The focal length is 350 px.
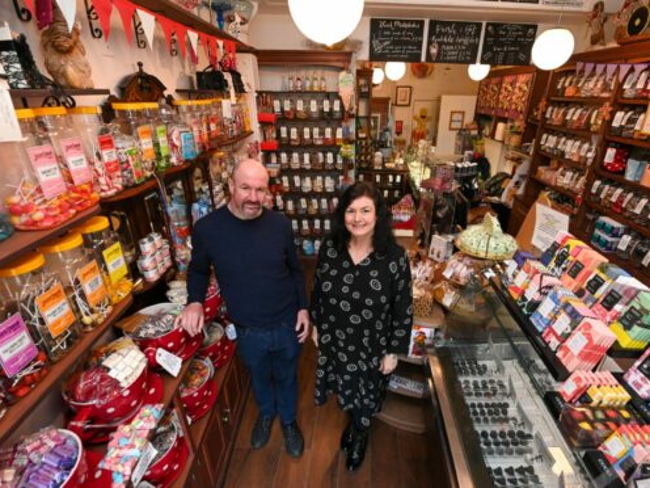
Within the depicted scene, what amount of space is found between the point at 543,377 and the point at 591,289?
1.37ft

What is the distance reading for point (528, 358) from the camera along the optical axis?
150 centimetres

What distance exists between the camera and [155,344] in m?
1.60

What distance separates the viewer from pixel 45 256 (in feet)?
3.98

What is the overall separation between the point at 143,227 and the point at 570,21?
4722mm

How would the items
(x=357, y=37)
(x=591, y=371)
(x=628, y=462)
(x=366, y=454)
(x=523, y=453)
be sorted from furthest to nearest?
(x=357, y=37), (x=366, y=454), (x=523, y=453), (x=591, y=371), (x=628, y=462)

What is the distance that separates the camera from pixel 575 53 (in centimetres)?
375

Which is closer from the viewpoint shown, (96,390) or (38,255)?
(38,255)

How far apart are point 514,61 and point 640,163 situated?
171 cm

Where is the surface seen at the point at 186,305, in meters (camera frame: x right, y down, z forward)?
(-0.72, 0.32, 1.88)

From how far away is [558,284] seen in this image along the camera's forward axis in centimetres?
140

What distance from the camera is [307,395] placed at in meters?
2.74

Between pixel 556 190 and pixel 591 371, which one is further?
pixel 556 190

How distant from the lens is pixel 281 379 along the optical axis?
225 centimetres

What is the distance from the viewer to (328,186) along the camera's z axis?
4.37 meters

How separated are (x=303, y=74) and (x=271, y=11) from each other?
26.3 inches

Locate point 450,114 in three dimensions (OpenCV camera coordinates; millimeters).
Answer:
(2972, -3041, 7927)

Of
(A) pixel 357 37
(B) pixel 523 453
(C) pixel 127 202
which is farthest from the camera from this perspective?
(A) pixel 357 37

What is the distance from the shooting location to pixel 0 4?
126 cm

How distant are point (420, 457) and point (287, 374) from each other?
3.38 ft

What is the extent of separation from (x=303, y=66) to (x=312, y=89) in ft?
0.96

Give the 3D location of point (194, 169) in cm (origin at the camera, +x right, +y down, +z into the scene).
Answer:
(-87, -50, 244)

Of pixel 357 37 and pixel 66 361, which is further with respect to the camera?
pixel 357 37
